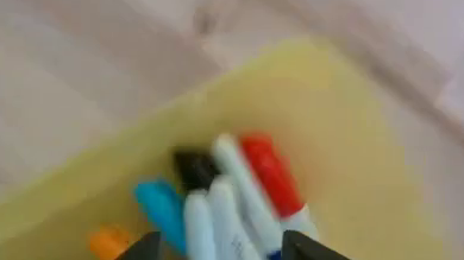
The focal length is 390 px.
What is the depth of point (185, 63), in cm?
16.5
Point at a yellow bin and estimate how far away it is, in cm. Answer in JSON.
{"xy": [296, 95], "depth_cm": 17.3}
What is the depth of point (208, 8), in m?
0.166
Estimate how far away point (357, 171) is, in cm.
17.9
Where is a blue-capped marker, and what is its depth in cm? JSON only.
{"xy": [160, 200], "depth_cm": 15.1}
